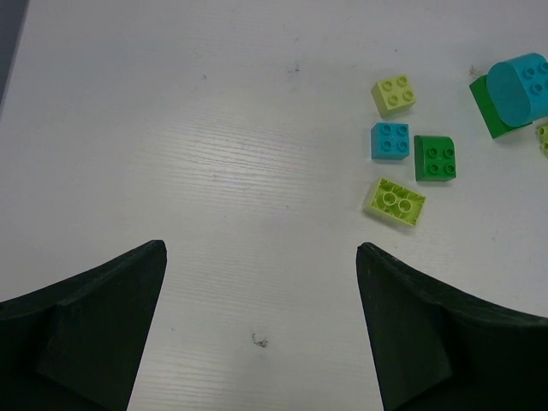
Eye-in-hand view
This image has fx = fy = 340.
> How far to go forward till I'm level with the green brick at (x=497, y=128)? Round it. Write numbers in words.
twenty centimetres
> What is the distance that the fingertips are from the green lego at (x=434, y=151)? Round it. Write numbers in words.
twenty-five centimetres
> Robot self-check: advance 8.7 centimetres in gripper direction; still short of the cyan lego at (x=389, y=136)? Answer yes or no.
yes
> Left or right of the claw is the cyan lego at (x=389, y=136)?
right
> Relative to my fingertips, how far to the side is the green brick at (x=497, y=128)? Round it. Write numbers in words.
right by twenty-three centimetres
